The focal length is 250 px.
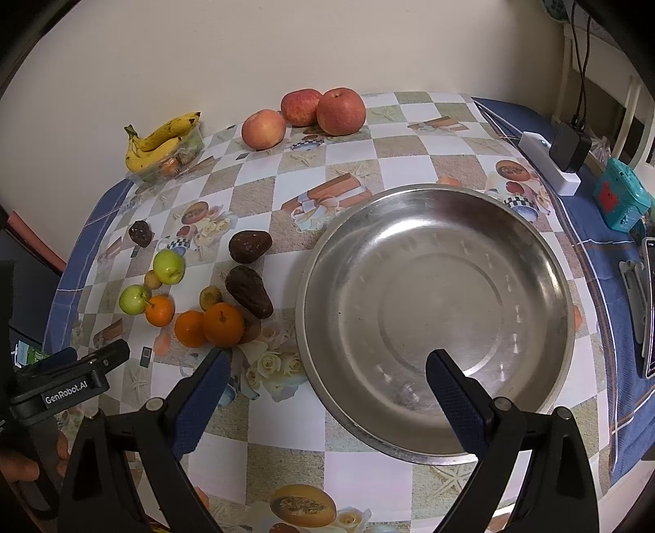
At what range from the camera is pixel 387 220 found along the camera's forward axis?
0.763ft

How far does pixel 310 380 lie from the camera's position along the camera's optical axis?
162mm

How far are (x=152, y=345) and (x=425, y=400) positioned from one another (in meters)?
0.292

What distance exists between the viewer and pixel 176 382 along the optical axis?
0.213 meters

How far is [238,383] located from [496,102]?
674 mm

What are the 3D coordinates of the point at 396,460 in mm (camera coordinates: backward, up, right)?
(-149, -133, 52)

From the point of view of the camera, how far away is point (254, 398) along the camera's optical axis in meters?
0.194

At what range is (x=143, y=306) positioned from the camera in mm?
256

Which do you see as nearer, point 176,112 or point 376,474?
point 376,474

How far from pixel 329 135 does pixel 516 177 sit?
0.282 meters

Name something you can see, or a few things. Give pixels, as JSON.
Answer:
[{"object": "white power strip", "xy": [549, 163]}, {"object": "teal box", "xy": [624, 201]}]

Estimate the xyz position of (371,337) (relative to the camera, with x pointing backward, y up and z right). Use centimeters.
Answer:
(-20.0, -4.5, 3.6)

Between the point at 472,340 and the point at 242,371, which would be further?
the point at 242,371

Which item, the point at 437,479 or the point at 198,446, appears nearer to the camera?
the point at 437,479

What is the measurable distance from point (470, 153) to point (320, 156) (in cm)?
20.7

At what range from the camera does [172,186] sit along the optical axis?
1.298 feet

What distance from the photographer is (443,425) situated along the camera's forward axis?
15.0cm

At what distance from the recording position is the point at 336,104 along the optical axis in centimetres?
29.7
